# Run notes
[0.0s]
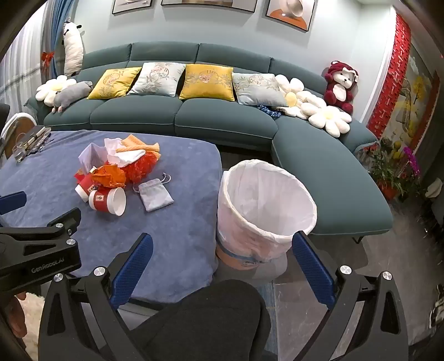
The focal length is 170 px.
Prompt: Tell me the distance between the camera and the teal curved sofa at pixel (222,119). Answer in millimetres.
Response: 1068

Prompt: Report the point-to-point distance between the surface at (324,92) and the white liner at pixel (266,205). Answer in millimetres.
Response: 1727

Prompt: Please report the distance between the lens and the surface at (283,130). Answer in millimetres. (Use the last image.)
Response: 1084

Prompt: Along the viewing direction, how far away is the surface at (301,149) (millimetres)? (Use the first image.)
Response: 909

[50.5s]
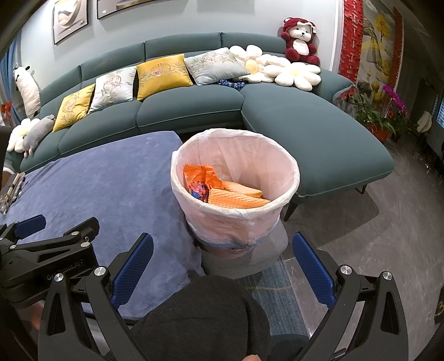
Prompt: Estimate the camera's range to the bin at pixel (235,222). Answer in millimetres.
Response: 264

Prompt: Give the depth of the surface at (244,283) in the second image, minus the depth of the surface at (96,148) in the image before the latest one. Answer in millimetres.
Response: 239

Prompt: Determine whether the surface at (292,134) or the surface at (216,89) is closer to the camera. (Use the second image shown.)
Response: surface at (292,134)

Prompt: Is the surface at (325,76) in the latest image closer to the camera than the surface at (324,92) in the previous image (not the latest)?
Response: Yep.

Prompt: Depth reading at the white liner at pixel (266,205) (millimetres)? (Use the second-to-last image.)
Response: 552

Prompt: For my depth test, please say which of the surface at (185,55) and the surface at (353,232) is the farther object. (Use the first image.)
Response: surface at (185,55)

